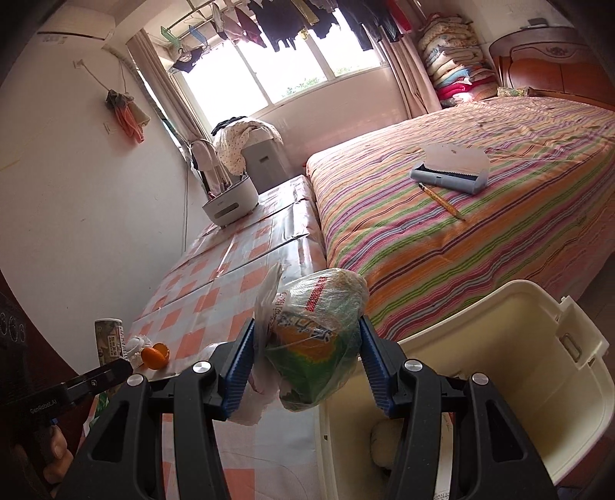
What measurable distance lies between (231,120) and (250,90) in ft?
1.929

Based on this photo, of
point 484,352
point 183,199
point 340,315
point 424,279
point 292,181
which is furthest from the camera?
point 183,199

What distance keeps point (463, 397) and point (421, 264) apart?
21.7 centimetres

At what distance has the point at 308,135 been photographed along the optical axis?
2.430 meters

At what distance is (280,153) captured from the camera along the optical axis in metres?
2.058

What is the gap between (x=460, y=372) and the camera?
0.173m

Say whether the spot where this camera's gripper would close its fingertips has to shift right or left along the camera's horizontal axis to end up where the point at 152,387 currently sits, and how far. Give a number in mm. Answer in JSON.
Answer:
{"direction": "left", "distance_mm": 59}

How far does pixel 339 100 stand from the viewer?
2.230m

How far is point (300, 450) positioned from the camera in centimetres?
13.6

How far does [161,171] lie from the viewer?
46.81 inches

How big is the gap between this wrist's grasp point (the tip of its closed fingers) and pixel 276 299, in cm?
2.9

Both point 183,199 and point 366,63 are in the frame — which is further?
point 366,63

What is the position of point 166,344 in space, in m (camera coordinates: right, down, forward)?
(-0.257, 0.151, 0.356)

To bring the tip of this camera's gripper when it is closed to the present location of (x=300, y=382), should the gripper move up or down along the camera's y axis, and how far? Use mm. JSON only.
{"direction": "down", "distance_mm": 18}

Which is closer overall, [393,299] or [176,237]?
[393,299]

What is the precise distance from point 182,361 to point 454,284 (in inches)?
15.12

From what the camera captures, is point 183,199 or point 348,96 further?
point 348,96

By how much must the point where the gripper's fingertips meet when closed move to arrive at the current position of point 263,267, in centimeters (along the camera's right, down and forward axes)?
(-8.1, -2.7, 29.2)

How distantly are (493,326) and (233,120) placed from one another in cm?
246.9

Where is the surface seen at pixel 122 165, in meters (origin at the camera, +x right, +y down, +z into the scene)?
(-0.948, -0.491, 0.860)

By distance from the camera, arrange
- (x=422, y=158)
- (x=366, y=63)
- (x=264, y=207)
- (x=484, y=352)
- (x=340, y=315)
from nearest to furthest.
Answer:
(x=340, y=315)
(x=484, y=352)
(x=422, y=158)
(x=264, y=207)
(x=366, y=63)

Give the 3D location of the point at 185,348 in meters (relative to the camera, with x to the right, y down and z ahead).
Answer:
(-0.191, 0.136, 0.318)

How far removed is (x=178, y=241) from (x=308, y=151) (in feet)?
6.349

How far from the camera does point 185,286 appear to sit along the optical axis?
558 millimetres

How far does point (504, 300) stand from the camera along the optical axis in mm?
151

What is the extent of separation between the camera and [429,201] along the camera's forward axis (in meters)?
0.323

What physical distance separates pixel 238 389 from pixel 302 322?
0.135 ft
